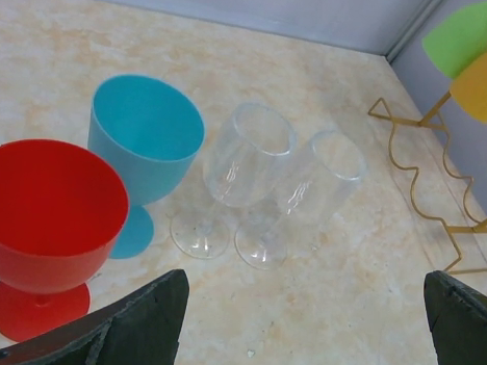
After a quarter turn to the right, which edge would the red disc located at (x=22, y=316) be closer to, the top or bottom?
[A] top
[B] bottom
[A]

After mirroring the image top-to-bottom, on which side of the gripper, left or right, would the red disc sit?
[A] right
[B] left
[B]

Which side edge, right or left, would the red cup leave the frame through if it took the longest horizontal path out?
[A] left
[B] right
[B]

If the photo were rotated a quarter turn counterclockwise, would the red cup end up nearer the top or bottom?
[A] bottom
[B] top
[A]

